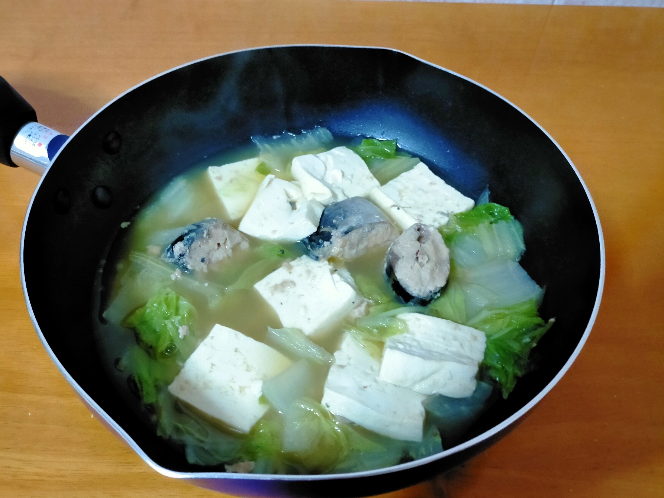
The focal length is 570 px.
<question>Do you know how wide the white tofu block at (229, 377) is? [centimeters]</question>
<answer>Just about 5.0 cm.</answer>
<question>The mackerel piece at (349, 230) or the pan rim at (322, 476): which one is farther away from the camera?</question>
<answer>The mackerel piece, by depth.</answer>
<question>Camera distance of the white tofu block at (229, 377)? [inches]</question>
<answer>Roughly 10.4 in from the viewpoint.</answer>
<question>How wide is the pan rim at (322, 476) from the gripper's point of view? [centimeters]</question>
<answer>I'd estimate 20.2 cm.</answer>
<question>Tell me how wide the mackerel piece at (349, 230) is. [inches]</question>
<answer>roughly 1.2 in</answer>
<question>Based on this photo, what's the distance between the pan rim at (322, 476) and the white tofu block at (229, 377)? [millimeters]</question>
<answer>Somewhere around 89 mm.</answer>
